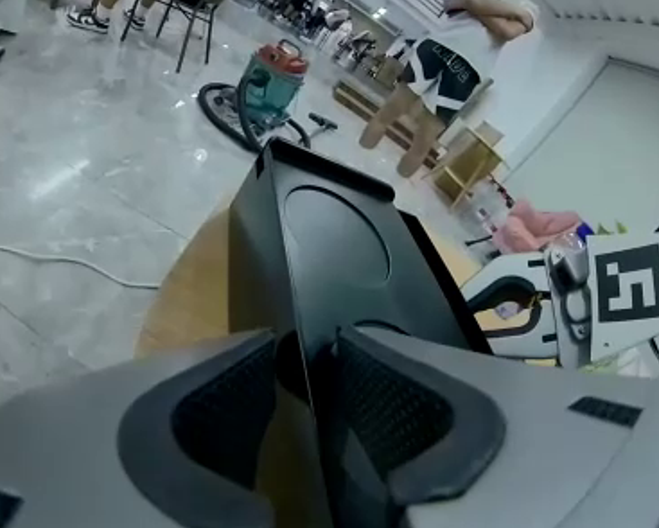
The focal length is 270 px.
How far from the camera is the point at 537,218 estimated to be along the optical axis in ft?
6.357

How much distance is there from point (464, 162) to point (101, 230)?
2.872 meters

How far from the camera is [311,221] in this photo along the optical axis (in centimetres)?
14.8

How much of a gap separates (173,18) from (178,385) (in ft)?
10.084

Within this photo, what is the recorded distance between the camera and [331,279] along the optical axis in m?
0.138

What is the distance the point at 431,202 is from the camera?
2.404m

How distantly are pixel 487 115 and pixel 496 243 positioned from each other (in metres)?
2.466

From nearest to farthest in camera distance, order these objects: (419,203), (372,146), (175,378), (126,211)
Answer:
(175,378)
(126,211)
(372,146)
(419,203)

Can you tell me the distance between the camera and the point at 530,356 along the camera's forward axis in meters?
0.210

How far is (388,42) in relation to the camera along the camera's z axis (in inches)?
176.01

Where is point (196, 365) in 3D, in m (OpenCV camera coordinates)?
(-0.039, 0.032, 0.077)

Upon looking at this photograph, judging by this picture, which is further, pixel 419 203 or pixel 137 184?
pixel 419 203

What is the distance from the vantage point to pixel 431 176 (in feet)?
9.587

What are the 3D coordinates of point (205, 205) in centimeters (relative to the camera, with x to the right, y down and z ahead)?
(-39.7, -17.6, 80.3)

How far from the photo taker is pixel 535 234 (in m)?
1.957

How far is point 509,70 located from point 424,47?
3537 mm

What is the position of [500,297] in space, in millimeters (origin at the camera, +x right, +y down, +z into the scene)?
(167, 38, 255)

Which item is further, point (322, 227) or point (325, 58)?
point (325, 58)

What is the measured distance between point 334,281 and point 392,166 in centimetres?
247.9

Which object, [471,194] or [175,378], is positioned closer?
[175,378]

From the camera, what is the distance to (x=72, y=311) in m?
0.429

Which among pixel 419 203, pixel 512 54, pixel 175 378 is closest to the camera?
pixel 175 378

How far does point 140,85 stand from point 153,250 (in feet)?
3.030
